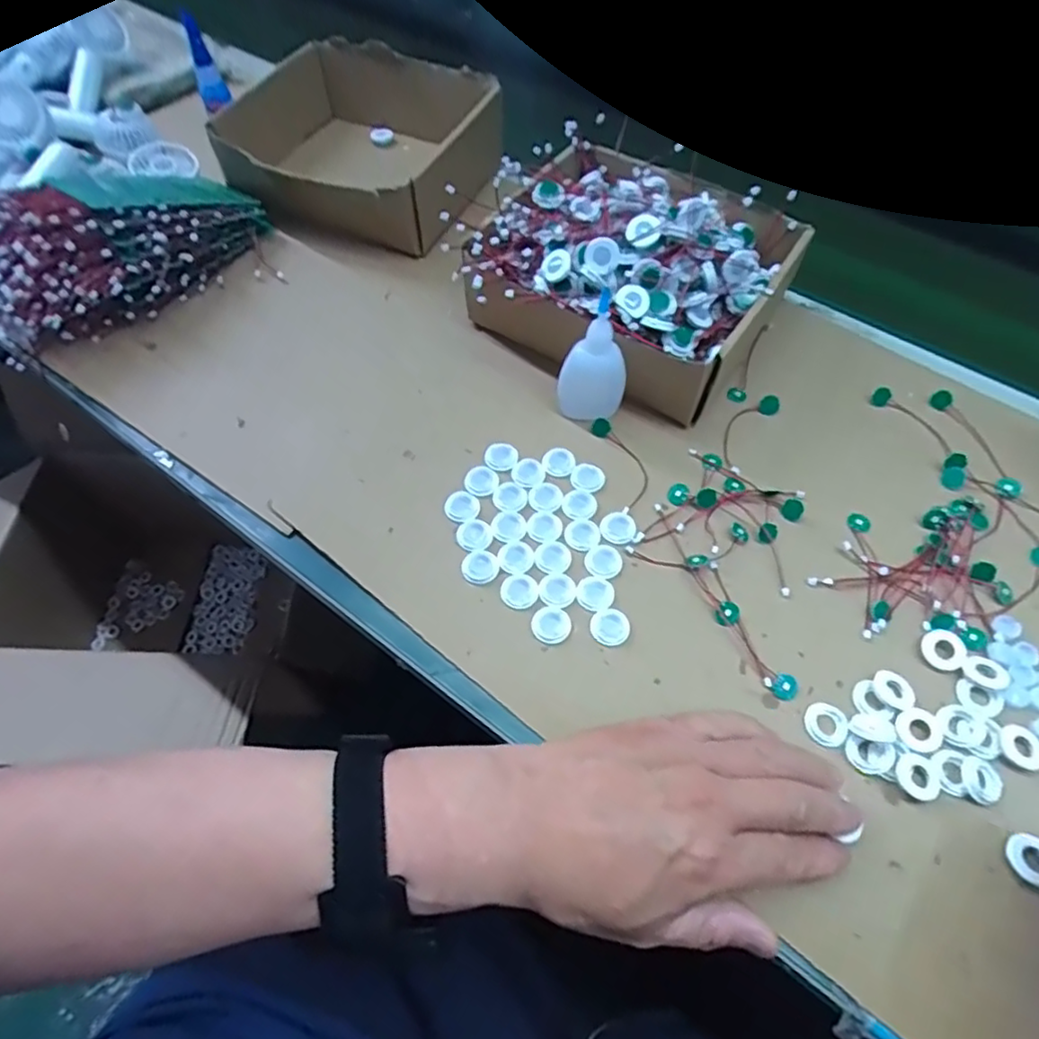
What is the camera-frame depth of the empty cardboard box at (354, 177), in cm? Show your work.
Opposite edges: (234, 100), (491, 179)
True span across the view ≈ 25.5 cm
Span in pixels = √((491 − 234)² + (179 − 100)²) = 269 px
Focal length ≈ 640 px
Distance from the camera = focal length × true span ÷ span in pixels = 640 × 25.5 ÷ 269 = 60.7 cm
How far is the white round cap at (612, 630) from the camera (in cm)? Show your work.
Opposite edges: (589, 627), (630, 627)
True span across the view ≈ 2.5 cm
Span in pixels = 630 − 589 = 41 px
Distance from the camera = focal length × true span ÷ span in pixels = 640 × 2.5 ÷ 41 = 39.0 cm
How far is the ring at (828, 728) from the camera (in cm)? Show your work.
Opposite edges: (825, 703), (825, 748)
True span across the view ≈ 2.5 cm
Span in pixels = 748 − 703 = 45 px
Distance from the camera = focal length × true span ÷ span in pixels = 640 × 2.5 ÷ 45 = 35.6 cm
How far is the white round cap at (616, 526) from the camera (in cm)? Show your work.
Opposite edges: (599, 529), (637, 529)
True span across the view ≈ 2.5 cm
Span in pixels = 637 − 599 = 38 px
Distance from the camera = focal length × true span ÷ span in pixels = 640 × 2.5 ÷ 38 = 42.1 cm
